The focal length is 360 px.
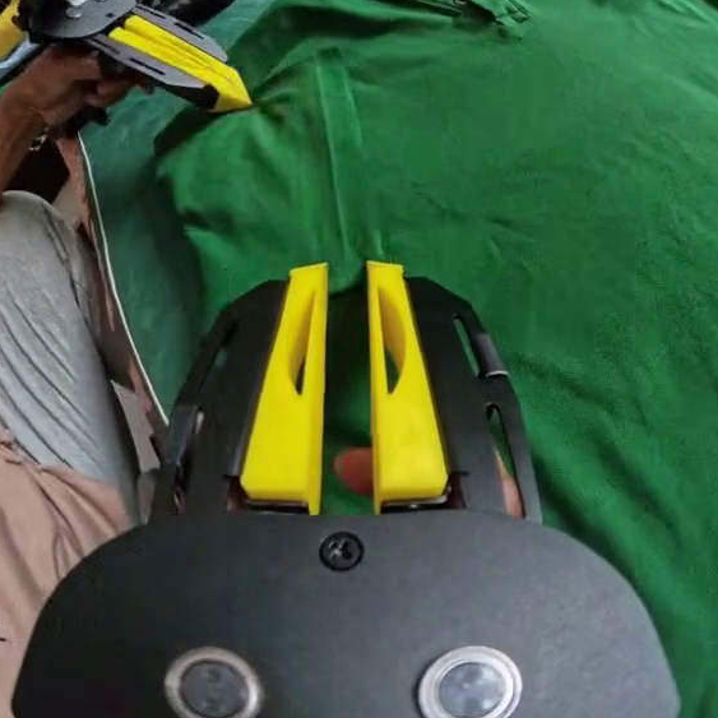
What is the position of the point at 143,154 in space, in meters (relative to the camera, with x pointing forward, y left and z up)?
(0.416, 0.326, 0.287)

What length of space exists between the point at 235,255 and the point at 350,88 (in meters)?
0.201

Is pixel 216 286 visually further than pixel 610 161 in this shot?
Yes

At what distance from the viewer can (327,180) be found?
279mm

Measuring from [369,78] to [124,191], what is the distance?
38.5cm

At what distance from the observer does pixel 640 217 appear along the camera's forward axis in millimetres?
181

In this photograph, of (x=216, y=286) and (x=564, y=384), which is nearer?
(x=564, y=384)

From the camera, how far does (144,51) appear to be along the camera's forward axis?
0.651ft

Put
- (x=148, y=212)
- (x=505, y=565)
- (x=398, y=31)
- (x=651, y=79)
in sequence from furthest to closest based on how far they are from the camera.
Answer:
1. (x=148, y=212)
2. (x=398, y=31)
3. (x=651, y=79)
4. (x=505, y=565)

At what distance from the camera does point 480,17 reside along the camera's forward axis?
0.761ft

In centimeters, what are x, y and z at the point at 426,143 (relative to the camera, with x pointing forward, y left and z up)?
(24.9, -5.6, 17.0)

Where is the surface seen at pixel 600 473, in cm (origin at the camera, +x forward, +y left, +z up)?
(18.2, -13.9, -7.4)

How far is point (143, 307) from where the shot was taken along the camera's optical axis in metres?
0.355

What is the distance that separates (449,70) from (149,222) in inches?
15.00

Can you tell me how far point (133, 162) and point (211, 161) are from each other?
22.3 centimetres

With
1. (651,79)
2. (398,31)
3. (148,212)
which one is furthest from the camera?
(148,212)

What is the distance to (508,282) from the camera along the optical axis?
0.718ft

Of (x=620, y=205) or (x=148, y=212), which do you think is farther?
(x=148, y=212)

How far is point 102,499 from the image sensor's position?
1.201 ft

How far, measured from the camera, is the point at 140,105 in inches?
18.29

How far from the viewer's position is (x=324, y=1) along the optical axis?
0.279m

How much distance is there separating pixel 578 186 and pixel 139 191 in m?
0.510

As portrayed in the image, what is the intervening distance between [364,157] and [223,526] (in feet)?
0.956
